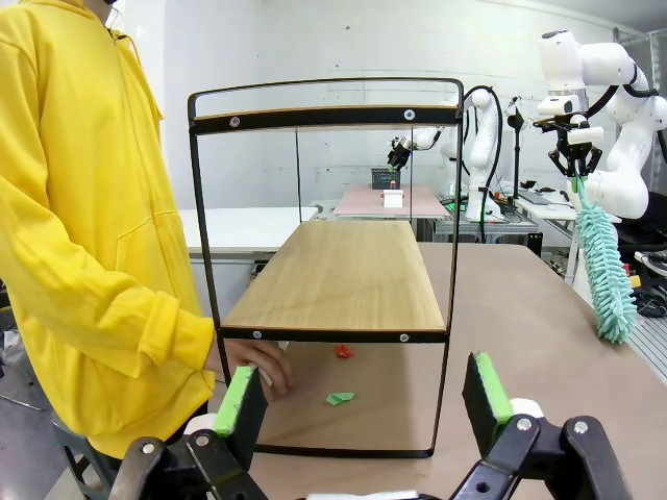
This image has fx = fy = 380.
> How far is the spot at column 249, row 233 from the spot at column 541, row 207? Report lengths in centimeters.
approximately 171.5 centimeters
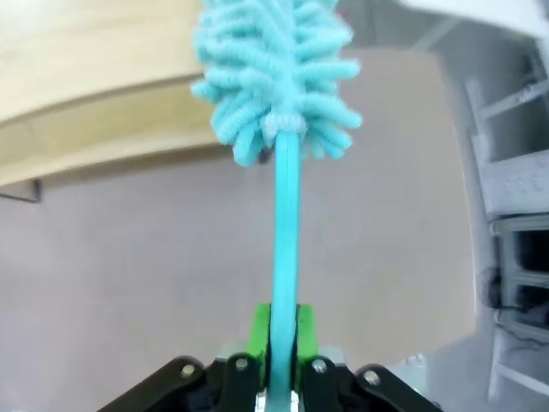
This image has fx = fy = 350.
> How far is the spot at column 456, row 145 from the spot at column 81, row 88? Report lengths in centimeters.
approximately 58.2 centimeters
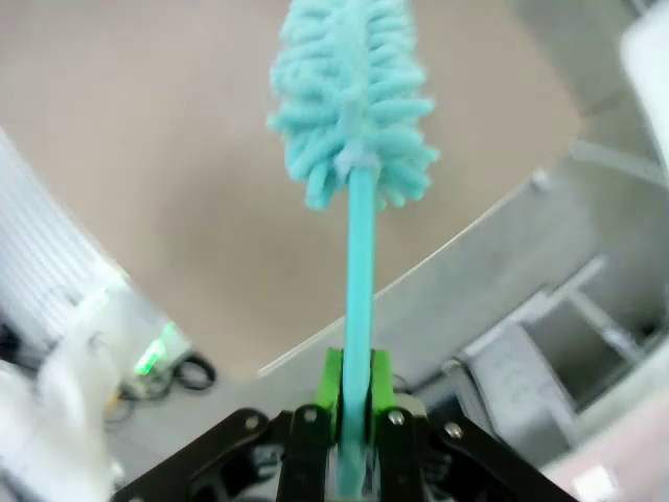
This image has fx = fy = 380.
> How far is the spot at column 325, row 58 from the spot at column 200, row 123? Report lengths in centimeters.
approximately 29.7 centimeters
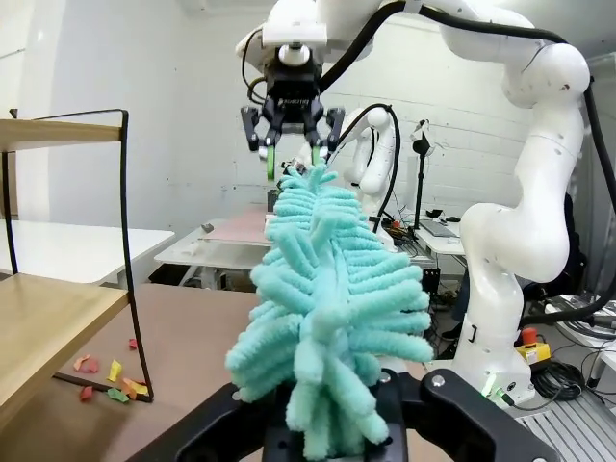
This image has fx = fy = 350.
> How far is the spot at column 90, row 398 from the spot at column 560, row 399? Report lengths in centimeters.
approximately 89.1 centimeters
